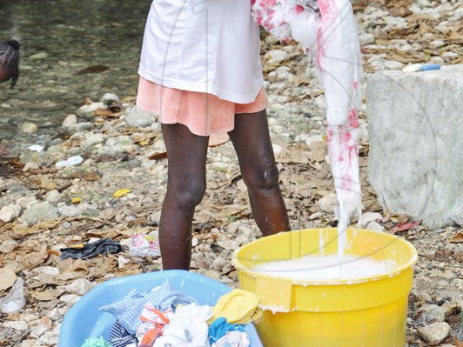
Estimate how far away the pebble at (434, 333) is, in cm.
249.0
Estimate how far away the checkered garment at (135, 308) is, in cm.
234.2
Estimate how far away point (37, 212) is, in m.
3.529
